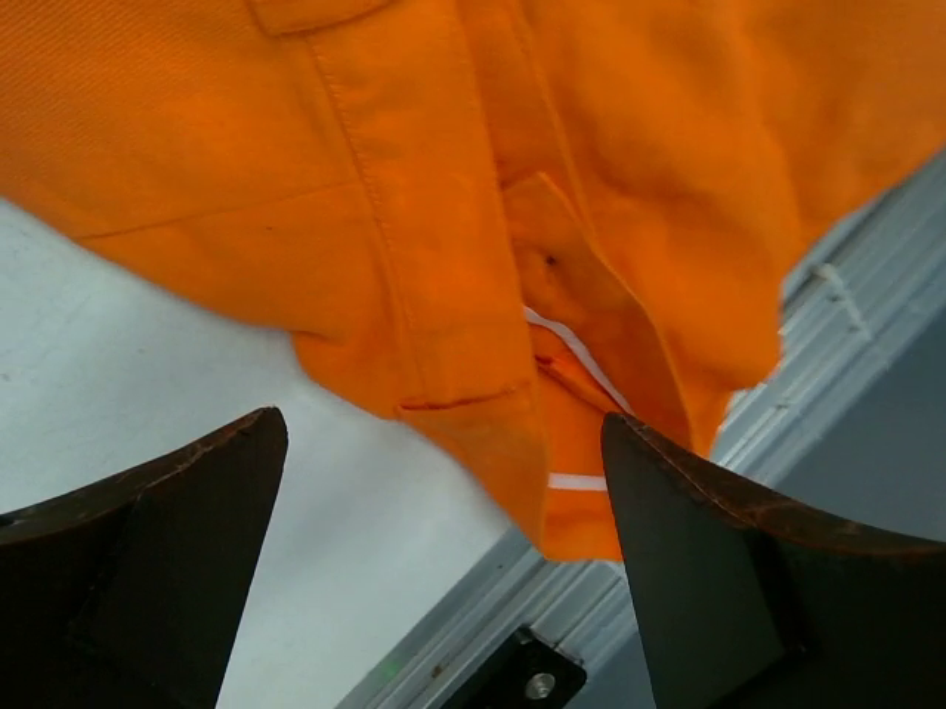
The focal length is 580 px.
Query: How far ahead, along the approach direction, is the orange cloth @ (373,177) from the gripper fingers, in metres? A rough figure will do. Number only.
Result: 0.08
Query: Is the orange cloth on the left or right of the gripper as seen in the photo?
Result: left
